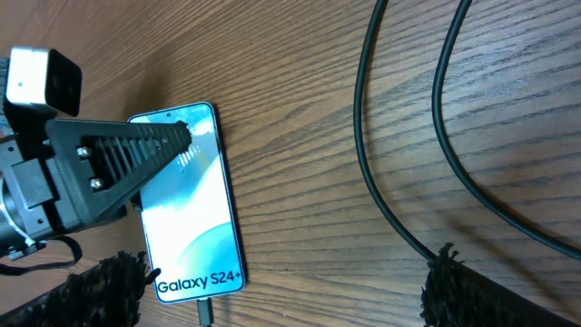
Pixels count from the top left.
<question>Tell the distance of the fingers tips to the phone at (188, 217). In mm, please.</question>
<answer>around 175 mm</answer>
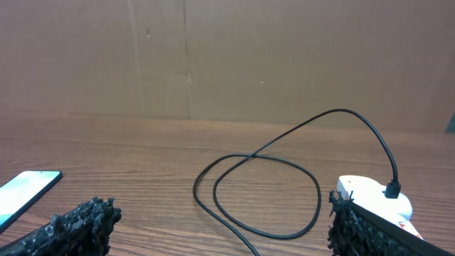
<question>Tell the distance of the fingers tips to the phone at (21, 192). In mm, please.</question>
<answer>around 431 mm</answer>
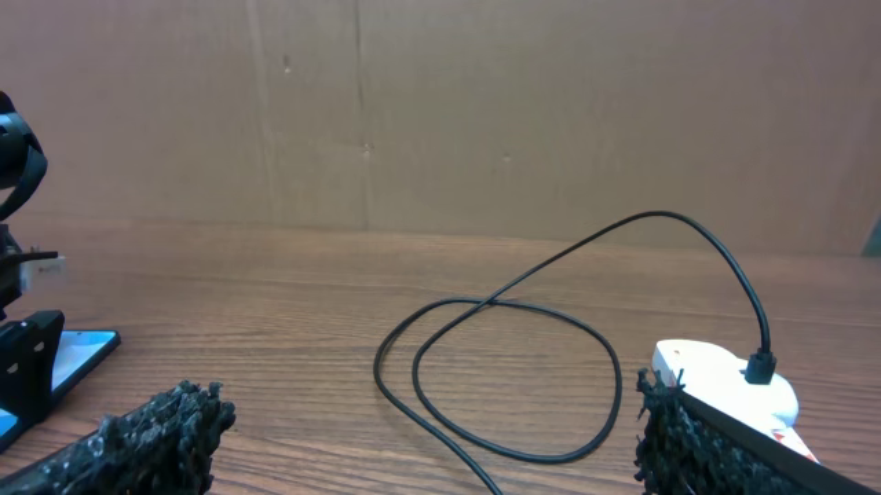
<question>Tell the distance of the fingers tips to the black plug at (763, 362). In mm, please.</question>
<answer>around 274 mm</answer>
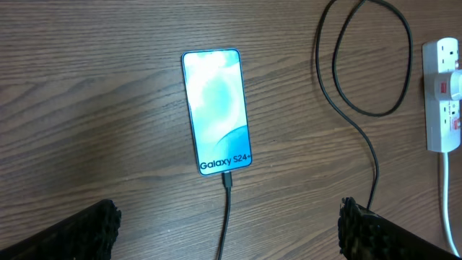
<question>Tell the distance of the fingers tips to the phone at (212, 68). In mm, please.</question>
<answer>around 232 mm</answer>
